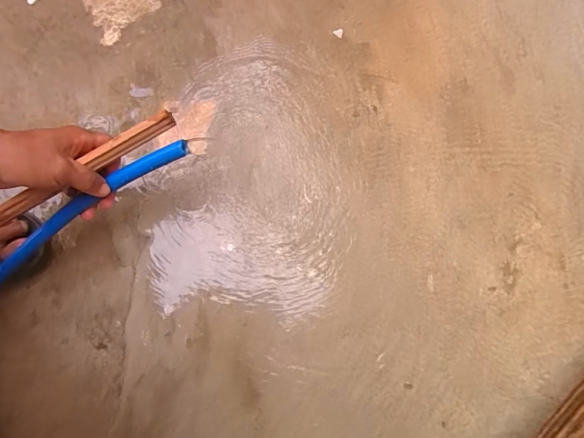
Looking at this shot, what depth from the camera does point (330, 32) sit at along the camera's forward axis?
56.3 cm

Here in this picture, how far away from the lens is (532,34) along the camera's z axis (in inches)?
22.33

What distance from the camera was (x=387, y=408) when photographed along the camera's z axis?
1.534 ft

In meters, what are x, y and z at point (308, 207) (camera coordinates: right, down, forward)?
(0.021, -0.015, 0.510)

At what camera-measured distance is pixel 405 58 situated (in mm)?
560

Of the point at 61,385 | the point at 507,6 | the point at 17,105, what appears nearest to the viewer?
the point at 61,385

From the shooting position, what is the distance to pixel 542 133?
1.778 feet

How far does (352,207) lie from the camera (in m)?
0.512

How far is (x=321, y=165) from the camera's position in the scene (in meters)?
0.522

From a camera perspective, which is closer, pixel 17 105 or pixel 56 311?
pixel 56 311

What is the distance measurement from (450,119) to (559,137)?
0.144 m

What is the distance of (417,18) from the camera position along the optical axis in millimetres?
572

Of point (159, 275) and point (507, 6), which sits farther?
point (507, 6)

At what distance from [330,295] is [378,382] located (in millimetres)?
118

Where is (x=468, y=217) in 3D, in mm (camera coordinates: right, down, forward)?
(229, -2, 518)

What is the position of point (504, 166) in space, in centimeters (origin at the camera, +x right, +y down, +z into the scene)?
(28.3, -7.0, 53.3)

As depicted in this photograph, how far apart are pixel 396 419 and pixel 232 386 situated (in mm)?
200

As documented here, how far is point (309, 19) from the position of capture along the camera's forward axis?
564 mm

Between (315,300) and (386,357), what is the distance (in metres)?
0.109

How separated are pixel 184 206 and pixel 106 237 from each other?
10.8cm

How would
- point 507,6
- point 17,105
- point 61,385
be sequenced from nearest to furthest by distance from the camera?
point 61,385 → point 17,105 → point 507,6

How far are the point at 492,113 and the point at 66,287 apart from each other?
611 millimetres

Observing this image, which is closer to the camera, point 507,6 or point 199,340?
point 199,340
